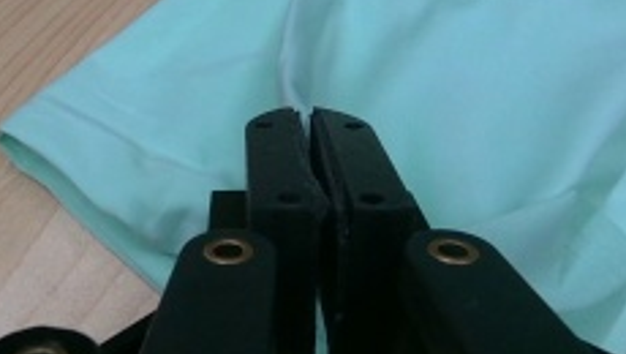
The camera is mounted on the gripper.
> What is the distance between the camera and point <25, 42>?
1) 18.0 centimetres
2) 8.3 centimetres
1) 18.0 centimetres
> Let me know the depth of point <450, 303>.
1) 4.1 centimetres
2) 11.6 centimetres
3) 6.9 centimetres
3) 6.9 centimetres
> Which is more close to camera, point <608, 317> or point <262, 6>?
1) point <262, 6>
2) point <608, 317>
2) point <608, 317>
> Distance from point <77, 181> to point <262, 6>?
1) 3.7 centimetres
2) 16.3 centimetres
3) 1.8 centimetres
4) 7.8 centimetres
4) 7.8 centimetres
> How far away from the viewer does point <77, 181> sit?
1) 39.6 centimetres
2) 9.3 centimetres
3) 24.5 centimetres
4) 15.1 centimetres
4) 15.1 centimetres
